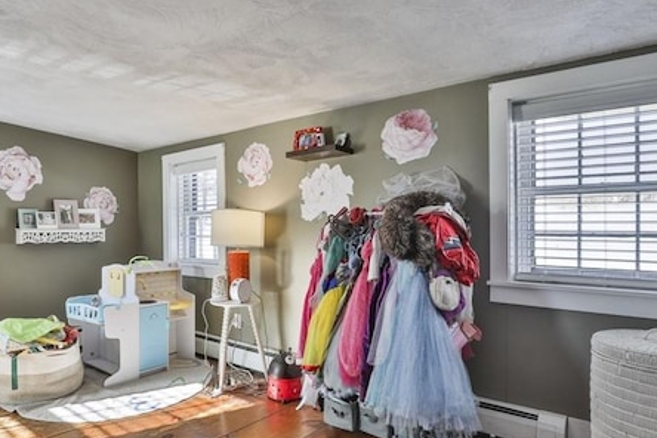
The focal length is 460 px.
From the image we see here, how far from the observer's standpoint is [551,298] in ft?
8.38

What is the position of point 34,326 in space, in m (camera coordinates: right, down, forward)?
(-2.03, 0.74, 2.95)

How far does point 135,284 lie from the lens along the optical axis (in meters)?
3.50

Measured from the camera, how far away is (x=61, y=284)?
4.05m

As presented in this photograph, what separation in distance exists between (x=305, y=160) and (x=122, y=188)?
2.25 m

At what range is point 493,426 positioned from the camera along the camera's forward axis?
2.64 meters

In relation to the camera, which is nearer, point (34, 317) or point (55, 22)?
point (55, 22)

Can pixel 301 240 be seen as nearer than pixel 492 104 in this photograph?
No

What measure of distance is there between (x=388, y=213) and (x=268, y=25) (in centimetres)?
106

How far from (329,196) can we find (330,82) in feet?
2.79

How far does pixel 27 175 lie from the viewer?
12.5ft

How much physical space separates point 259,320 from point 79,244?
1972mm

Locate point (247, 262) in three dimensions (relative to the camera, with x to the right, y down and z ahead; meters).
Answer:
(-0.62, 0.33, 3.45)

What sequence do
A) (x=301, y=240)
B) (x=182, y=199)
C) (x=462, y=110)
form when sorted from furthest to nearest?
(x=182, y=199) > (x=301, y=240) > (x=462, y=110)

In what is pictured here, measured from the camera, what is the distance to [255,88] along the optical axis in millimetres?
2896

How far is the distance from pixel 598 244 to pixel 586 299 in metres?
0.29

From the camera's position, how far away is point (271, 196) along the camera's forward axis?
12.2ft

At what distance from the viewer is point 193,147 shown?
13.9ft

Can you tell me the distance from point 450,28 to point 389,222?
2.97ft

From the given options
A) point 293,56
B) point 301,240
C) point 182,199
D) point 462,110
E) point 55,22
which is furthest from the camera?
point 182,199

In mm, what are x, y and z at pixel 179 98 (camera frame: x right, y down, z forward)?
(-998, -799, 3056)

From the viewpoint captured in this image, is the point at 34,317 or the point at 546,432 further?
the point at 34,317

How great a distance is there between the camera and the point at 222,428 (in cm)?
257
